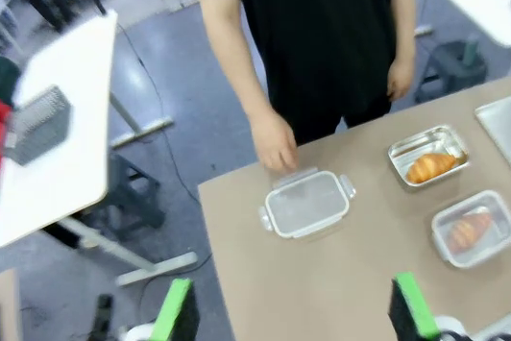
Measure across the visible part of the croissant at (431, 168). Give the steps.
True size ≈ 5.8 cm
Opposite edges: (425, 155), (435, 177)
Apparent size = sqrt((435 - 425)^2 + (177 - 155)^2) = 24 px
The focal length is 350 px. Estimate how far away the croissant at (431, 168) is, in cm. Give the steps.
Depth = focal length * true size / apparent size = 350 * 5.8 / 24 = 84.6 cm
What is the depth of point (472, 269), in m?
0.707
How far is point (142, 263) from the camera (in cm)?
160.6
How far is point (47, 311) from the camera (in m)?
1.722
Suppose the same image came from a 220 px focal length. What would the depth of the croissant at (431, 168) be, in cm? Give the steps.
Depth = focal length * true size / apparent size = 220 * 5.8 / 24 = 53.2 cm
